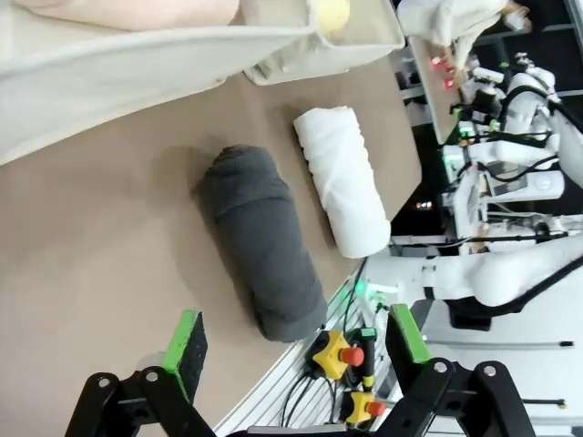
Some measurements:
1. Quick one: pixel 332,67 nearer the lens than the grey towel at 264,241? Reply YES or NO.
NO
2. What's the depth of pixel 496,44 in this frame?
299 cm
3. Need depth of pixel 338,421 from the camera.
72 cm
